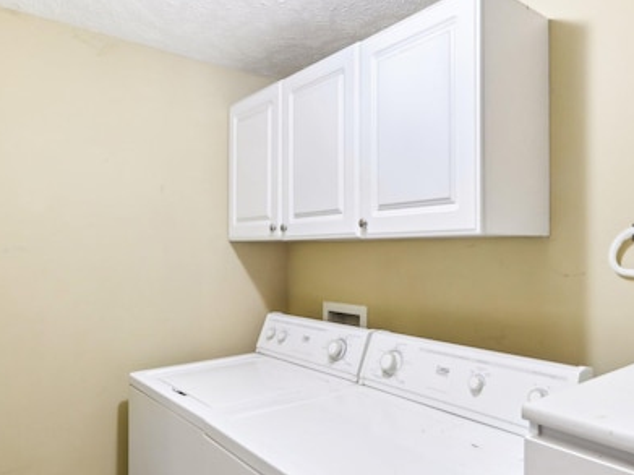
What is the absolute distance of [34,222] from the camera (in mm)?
1949

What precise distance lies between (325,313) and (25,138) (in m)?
1.37

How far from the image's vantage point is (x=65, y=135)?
6.61 feet

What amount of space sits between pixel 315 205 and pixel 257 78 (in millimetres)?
1025

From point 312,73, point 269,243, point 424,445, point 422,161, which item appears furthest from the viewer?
point 269,243

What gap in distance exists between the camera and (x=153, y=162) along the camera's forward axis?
219 cm

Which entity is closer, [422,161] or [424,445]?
[424,445]

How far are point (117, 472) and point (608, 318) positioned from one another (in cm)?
198

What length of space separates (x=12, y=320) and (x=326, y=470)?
1434 millimetres

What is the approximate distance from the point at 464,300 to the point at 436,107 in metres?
0.70

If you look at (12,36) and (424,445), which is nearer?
(424,445)

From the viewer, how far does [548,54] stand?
1.39 metres

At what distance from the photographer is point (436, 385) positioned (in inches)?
55.3

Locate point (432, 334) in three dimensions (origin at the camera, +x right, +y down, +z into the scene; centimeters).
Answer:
(44, 37, 174)

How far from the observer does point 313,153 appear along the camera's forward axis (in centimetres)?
180

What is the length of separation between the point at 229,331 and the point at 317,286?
1.55 ft

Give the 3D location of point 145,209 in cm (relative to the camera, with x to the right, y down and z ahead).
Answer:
(-72, -11, 217)

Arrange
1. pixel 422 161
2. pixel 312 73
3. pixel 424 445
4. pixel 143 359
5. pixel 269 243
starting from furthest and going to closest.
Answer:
pixel 269 243, pixel 143 359, pixel 312 73, pixel 422 161, pixel 424 445

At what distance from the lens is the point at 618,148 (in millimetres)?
1231

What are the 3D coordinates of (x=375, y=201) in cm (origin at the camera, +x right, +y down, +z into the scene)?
(19, -11, 151)

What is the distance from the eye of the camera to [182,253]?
7.38 feet

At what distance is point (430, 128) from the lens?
1323 mm

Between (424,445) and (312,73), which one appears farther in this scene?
(312,73)
